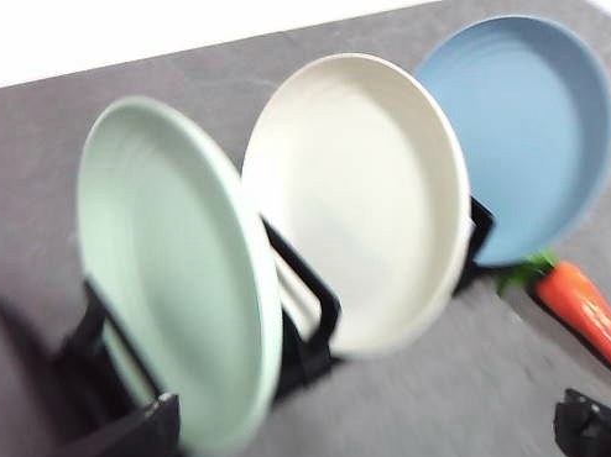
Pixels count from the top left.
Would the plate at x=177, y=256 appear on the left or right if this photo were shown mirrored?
right

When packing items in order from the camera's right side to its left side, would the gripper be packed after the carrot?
yes

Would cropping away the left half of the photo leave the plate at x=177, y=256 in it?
no

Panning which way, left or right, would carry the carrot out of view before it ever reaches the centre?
left

